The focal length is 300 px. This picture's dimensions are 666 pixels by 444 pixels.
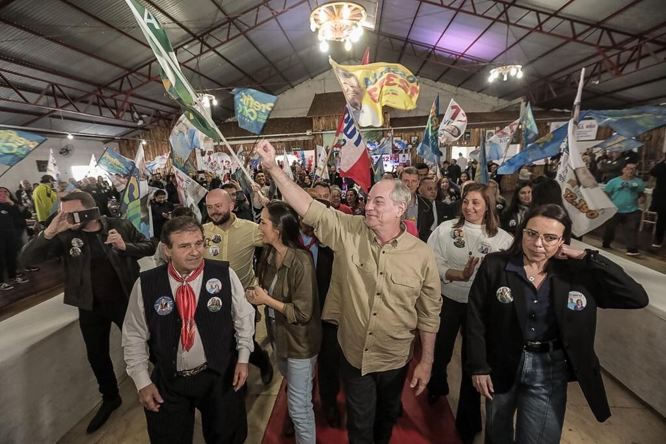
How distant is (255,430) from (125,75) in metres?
13.4

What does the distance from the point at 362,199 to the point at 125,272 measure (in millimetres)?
4556

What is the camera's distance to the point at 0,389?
7.02 ft

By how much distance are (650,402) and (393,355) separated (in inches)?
102

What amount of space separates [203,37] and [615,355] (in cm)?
1377

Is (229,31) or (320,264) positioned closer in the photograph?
(320,264)

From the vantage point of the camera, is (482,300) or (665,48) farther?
(665,48)

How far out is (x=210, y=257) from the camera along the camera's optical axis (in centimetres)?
282

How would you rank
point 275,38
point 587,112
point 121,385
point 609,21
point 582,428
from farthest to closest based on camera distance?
point 275,38 > point 609,21 > point 587,112 > point 121,385 > point 582,428

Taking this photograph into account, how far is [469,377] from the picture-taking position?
2.29 m

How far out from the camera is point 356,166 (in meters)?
3.34

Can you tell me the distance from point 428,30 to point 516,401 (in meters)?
14.6

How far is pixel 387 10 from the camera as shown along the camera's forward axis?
1208 cm

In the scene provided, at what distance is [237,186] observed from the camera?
562 cm

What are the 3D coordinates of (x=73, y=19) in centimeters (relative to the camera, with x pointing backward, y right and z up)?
(-774, -662, 518)

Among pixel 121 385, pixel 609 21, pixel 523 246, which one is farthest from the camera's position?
pixel 609 21

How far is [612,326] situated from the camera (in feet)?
9.62

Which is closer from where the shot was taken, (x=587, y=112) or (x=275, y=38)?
(x=587, y=112)

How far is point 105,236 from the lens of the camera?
8.47 ft

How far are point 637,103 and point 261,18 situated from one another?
53.6 ft

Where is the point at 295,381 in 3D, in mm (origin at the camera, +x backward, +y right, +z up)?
(-2066, -255, -1087)

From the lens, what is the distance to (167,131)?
61.3 feet

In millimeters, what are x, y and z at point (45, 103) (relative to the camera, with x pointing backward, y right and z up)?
(-11781, -11169, 4604)
